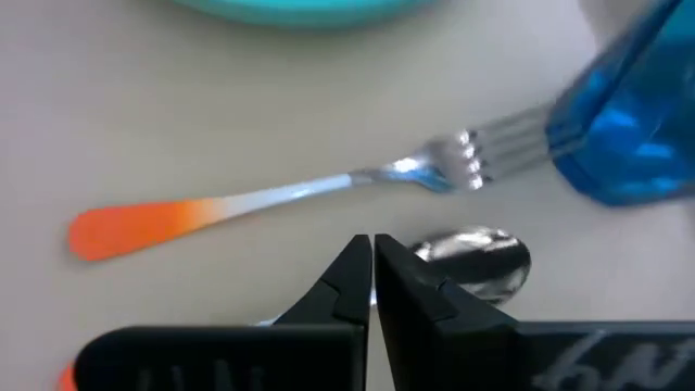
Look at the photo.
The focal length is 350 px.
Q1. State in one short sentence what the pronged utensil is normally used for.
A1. It is used for picking up and eating food.

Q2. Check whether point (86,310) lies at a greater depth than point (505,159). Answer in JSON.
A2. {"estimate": false}

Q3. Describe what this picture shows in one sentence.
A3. A black gripper is held over a pale surface with a fork and a spoon on it, next to a translucent blue object and the edge of a turquoise item.

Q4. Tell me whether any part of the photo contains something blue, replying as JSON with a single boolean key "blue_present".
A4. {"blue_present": true}

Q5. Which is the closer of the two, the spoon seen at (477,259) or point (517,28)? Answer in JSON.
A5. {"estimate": "spoon seen at (477,259)"}

